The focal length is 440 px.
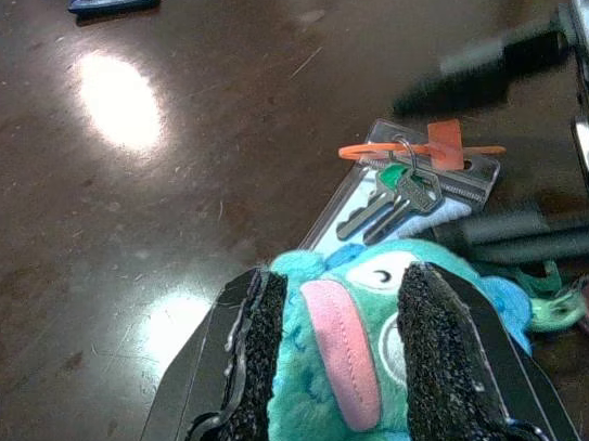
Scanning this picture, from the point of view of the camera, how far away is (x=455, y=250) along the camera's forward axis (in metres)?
0.17

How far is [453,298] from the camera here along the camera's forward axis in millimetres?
85

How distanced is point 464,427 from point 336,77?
0.22 metres

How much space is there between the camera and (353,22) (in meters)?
0.29

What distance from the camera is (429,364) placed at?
0.09 metres

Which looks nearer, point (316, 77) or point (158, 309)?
point (158, 309)

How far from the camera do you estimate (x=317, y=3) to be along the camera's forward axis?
12.53 inches

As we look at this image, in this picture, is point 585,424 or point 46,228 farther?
point 46,228

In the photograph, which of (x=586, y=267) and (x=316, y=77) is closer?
(x=586, y=267)

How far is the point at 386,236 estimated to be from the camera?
190mm

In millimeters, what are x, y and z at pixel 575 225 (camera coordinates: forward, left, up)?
(153, -98, -2)

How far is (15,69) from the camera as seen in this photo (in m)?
0.33

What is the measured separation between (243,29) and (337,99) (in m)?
0.11

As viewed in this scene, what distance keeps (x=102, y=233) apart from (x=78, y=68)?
16.4cm

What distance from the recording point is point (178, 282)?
0.622 feet

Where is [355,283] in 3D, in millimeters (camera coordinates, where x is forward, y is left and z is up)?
(135, -19, -19)

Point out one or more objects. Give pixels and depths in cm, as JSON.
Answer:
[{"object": "silver card", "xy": [350, 208], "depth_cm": 19.9}, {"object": "teal plush toy", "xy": [360, 326], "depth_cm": 12.2}, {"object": "orange tag", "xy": [443, 143], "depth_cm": 20.7}]

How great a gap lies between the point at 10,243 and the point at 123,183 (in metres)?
0.06
